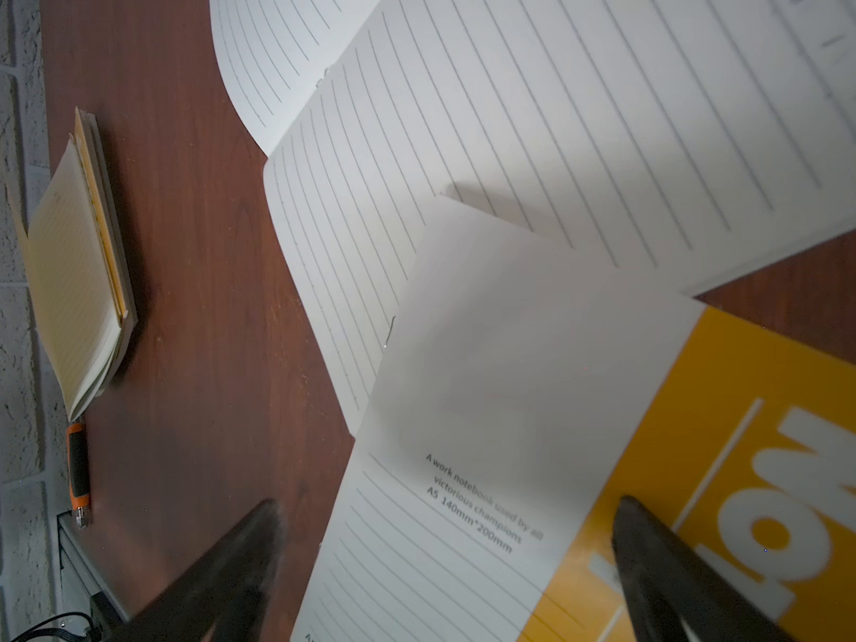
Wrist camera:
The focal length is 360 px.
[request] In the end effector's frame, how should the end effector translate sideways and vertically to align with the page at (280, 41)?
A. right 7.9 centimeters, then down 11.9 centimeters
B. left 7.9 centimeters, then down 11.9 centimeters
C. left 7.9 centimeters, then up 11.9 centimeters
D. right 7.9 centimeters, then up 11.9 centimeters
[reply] C.
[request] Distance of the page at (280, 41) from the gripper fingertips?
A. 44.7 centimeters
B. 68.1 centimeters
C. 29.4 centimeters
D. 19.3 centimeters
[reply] D.
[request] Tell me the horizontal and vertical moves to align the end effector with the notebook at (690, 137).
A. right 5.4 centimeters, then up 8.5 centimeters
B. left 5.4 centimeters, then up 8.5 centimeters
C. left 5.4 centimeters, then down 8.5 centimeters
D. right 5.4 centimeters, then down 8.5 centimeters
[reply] A.
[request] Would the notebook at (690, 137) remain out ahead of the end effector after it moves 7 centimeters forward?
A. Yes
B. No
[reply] B.
